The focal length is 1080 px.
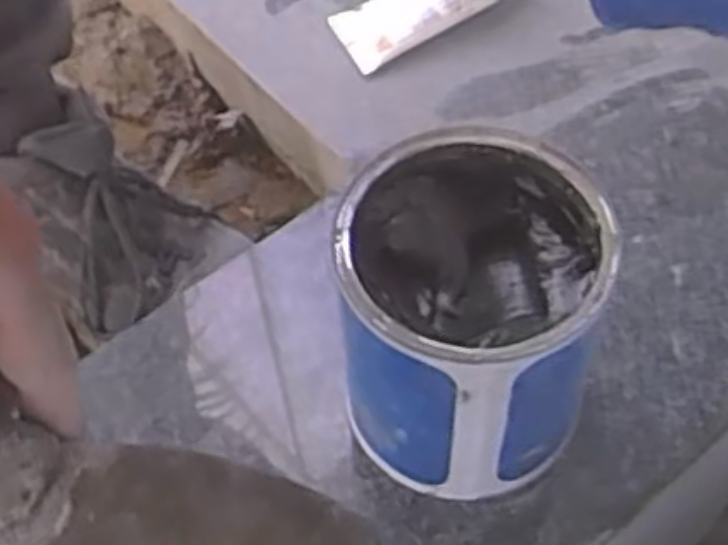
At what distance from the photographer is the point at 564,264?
1.343 ft

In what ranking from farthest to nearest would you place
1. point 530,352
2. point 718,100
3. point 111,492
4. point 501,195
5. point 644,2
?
point 718,100 > point 501,195 > point 530,352 > point 111,492 > point 644,2

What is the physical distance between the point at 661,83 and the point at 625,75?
2.0cm

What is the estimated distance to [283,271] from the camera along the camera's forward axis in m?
0.525

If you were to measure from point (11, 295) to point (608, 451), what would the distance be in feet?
0.929

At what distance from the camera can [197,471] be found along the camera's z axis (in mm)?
307

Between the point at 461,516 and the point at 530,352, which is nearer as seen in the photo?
the point at 530,352

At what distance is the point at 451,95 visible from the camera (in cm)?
58.0

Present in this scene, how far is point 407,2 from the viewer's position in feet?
1.952

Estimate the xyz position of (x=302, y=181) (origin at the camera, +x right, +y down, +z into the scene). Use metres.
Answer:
(-0.041, -0.061, 0.723)

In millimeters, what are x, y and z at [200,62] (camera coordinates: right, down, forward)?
(-114, -146, 751)

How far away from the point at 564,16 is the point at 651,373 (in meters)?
0.223

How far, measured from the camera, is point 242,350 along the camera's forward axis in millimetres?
507

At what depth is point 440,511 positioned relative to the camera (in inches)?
17.92

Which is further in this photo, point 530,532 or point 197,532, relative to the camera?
point 530,532

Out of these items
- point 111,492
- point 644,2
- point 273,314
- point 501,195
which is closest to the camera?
point 644,2

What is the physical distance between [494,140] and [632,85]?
0.205 metres

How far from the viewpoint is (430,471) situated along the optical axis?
0.441m

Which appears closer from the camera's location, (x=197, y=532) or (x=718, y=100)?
(x=197, y=532)

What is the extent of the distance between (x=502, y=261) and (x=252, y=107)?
13.63 inches

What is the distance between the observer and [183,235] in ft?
2.175

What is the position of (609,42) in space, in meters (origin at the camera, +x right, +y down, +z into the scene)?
(0.137, -0.128, 0.600)

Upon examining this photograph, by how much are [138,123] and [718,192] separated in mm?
417
